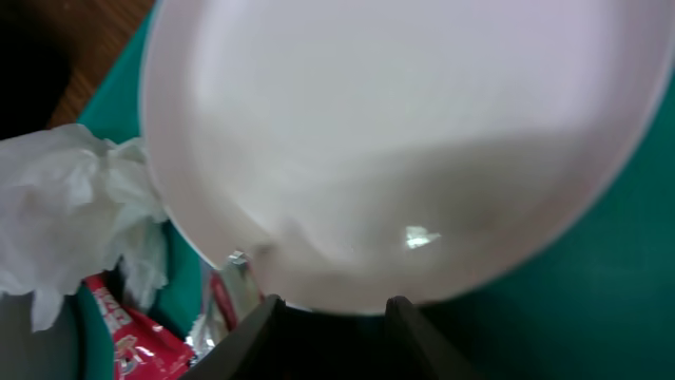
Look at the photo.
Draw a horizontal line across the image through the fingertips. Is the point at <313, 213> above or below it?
above

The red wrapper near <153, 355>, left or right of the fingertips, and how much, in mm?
75 to the left

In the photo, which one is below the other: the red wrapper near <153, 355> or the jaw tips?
the red wrapper near <153, 355>

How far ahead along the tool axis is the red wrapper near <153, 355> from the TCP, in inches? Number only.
1

